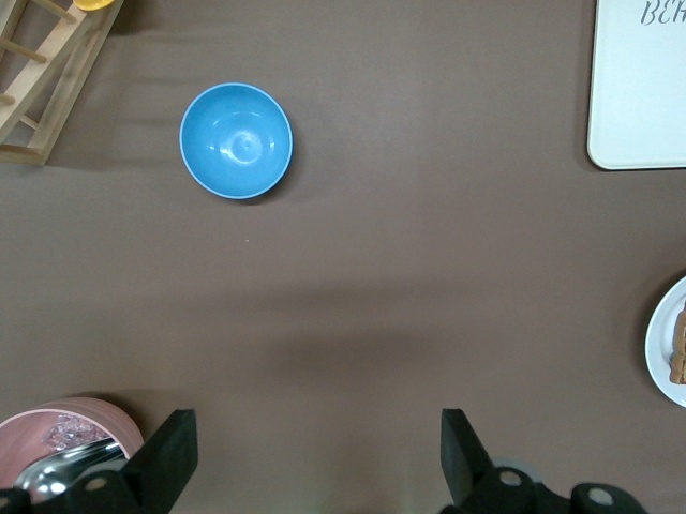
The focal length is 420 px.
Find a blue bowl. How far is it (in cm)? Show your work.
Position in the image: (234, 134)
Edge pixels: (235, 82), (235, 198)
Size in pixels = 198 - 82 = 116 px
True size ≈ 13.4 cm
Depth = focal length × true size / size in pixels = 420 × 13.4 / 116 = 48.5 cm
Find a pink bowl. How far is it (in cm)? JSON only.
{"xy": [23, 433], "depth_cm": 55.7}
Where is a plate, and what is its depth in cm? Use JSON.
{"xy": [662, 321], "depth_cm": 57.0}
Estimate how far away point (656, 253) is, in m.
0.570
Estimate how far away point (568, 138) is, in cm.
54.3
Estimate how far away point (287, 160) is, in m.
0.498
